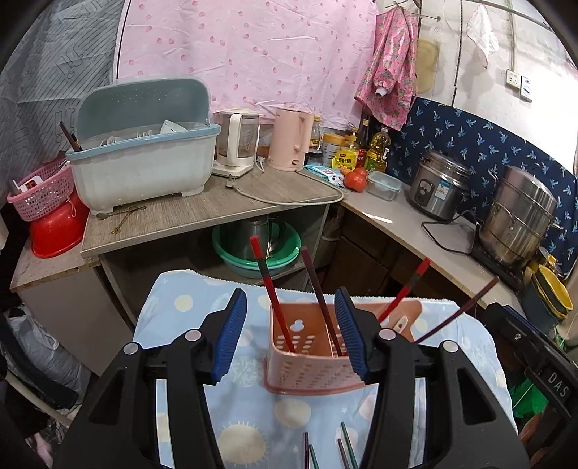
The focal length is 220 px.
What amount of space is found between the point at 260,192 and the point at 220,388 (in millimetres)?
524

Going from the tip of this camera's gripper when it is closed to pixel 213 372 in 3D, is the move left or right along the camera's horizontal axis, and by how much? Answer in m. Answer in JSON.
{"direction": "left", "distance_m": 0.026}

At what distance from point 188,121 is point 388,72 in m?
0.93

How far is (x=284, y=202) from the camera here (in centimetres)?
59.0

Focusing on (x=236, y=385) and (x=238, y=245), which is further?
(x=238, y=245)

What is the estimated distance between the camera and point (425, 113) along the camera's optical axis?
34.88 inches

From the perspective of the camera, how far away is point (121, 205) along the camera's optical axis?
45.4cm

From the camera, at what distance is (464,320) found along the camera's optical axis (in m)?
0.36

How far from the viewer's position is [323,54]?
0.77 m

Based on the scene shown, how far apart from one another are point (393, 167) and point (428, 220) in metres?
0.57

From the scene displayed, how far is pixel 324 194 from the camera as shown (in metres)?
0.71

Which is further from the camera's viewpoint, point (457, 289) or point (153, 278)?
point (153, 278)

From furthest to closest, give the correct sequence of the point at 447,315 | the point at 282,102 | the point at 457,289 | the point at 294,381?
the point at 282,102 → the point at 457,289 → the point at 447,315 → the point at 294,381

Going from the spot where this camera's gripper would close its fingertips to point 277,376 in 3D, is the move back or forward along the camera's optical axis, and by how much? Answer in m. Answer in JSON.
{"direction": "forward", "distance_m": 0.089}

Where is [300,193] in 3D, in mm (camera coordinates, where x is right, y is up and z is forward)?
(32, 127, 682)

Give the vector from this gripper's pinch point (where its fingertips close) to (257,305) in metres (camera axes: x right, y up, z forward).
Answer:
(-0.055, -0.085, 0.230)

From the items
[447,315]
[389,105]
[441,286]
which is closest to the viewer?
[447,315]

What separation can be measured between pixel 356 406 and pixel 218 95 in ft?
2.94

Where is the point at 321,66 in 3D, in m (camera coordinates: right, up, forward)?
(0.149, 0.785, 0.813)

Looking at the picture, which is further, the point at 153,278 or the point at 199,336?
the point at 153,278

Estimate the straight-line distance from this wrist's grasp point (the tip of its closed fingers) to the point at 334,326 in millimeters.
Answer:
150

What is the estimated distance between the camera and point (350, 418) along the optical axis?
22.4 cm

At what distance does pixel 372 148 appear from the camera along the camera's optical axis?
3.205ft

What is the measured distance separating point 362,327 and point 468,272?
690 millimetres

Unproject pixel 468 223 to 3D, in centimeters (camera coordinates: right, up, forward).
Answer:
(93.5, 5.9, 88.4)

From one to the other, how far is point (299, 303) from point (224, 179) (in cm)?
56.8

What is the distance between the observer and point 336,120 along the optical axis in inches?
42.05
